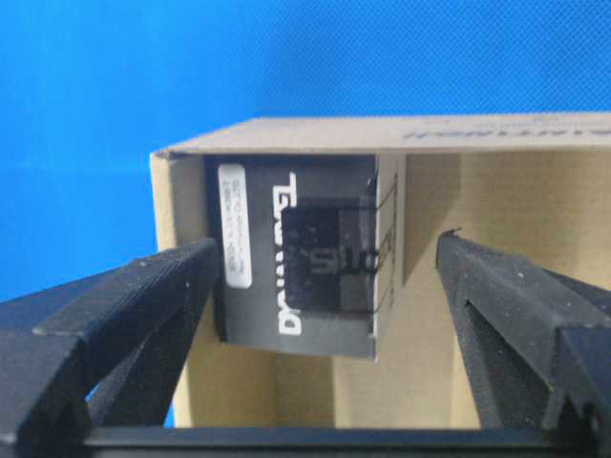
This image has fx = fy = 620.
**Question:** Find the depth of the point at 237,29. Give it in cm. A rough figure will do. Tell me briefly.
**Answer:** The point at 237,29 appears at a camera distance of 21 cm.

**Question:** Find the depth of the point at 223,355. Give it in cm. A rough figure will do. Tell me briefly.
**Answer:** The point at 223,355 appears at a camera distance of 19 cm.

**Question:** Find the depth of the point at 190,267. Give it in cm. A rough figure will do. Tell me briefly.
**Answer:** The point at 190,267 appears at a camera distance of 14 cm.

